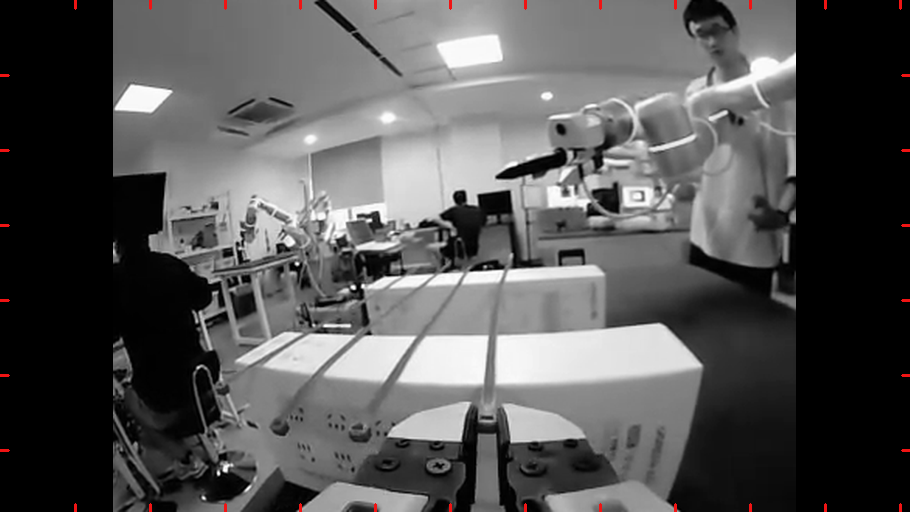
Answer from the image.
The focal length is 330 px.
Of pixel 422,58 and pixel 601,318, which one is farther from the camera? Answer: My answer is pixel 422,58.
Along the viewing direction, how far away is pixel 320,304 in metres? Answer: Pixel 320,304 sits about 2.65 meters away.
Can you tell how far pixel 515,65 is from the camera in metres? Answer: About 3.36 meters.
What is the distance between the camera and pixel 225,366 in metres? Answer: It's about 2.19 meters away.
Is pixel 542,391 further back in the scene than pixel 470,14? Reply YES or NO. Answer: NO
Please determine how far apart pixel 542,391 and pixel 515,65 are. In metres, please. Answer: I'd say 4.02 meters.
